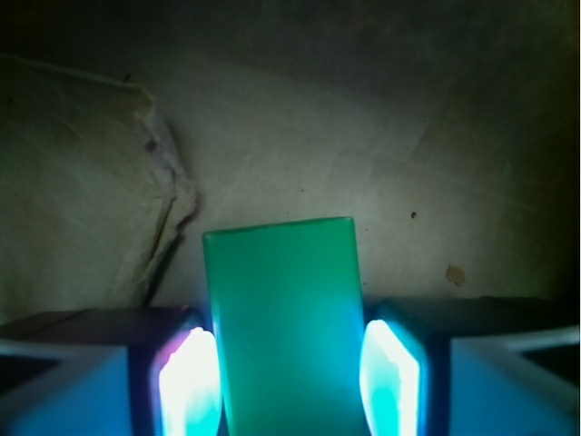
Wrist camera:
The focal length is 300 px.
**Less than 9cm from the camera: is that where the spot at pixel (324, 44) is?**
yes

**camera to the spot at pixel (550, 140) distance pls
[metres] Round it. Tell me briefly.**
The camera sees the spot at pixel (550, 140) at a depth of 0.07m.

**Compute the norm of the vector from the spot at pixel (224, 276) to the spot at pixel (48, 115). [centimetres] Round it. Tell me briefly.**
The distance separating the spot at pixel (224, 276) and the spot at pixel (48, 115) is roughly 5cm.

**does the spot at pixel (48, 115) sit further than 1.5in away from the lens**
yes

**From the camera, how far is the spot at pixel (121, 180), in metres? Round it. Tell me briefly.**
The z-distance from the camera to the spot at pixel (121, 180) is 0.06m.

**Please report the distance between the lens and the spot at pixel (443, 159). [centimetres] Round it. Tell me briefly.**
The range from the camera to the spot at pixel (443, 159) is 8cm.

